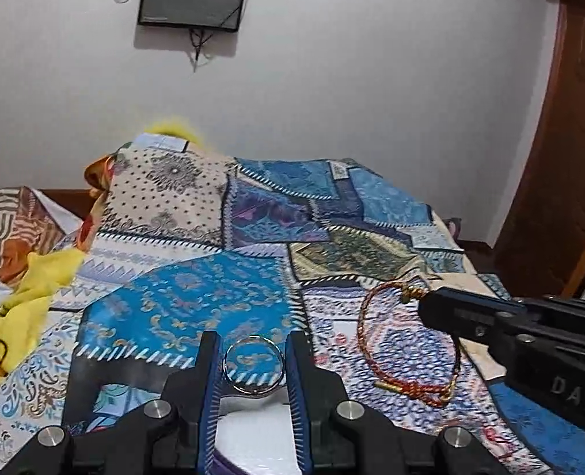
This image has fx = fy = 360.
[INFO] camera-to-heart-shaped jewelry box near <260, 449> distance: 0.214 metres
[INFO] camera-to-pixel <200, 379> distance: 0.090 metres
[INFO] camera-to-pixel <342, 355> distance: 0.350 metres
[INFO] camera-to-pixel <164, 59> distance: 1.240 metres
[INFO] camera-to-pixel <69, 275> distance: 0.453 metres
[INFO] camera-to-pixel <132, 35> distance: 1.147 metres
